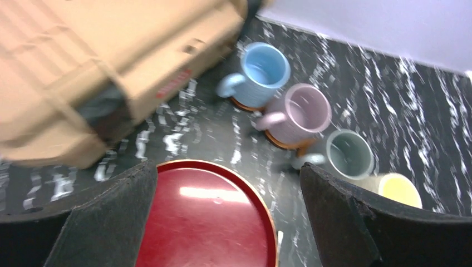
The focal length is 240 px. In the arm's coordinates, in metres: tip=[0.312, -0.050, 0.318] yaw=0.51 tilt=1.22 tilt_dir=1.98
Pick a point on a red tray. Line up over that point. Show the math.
Red tray: pixel (210, 228)
Where the gripper would land: (185, 199)
Offset right in the picture ≈ 0.046 m
Offset up in the picture ≈ -0.049 m
Picture right, in the arm's axes = (cos(yaw), sin(yaw)) = (cos(0.51), sin(0.51)) = (0.873, 0.488)
Picture up, in the arm's axes = (-sin(yaw), cos(yaw)) = (-0.488, 0.873)
Move = offset right · picture right + offset up · picture up = 0.046 · (0.873, 0.488) + (-0.049) · (-0.488, 0.873) = (0.064, -0.020) m
New position = tip + move = (0.312, -0.050) + (0.064, -0.020) = (0.376, -0.070) m
Length of the move = √(0.064² + (-0.020)²) = 0.067 m
Lined up before the move (within 0.02 m)? 0.067 ≥ 0.02, so no
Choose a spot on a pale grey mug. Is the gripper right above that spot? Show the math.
Pale grey mug: pixel (341, 152)
Where the gripper would land: (185, 199)
Offset right in the picture ≈ 0.292 m
Offset up in the picture ≈ 0.090 m
Picture right, in the arm's axes = (cos(yaw), sin(yaw)) = (cos(0.51), sin(0.51)) = (0.873, 0.488)
Picture up, in the arm's axes = (-sin(yaw), cos(yaw)) = (-0.488, 0.873)
Move = offset right · picture right + offset up · picture up = 0.292 · (0.873, 0.488) + 0.090 · (-0.488, 0.873) = (0.211, 0.221) m
New position = tip + move = (0.312, -0.050) + (0.211, 0.221) = (0.523, 0.171) m
Length of the move = √(0.211² + 0.221²) = 0.306 m
Lined up (within 0.02 m)? 0.306 ≥ 0.02, so no
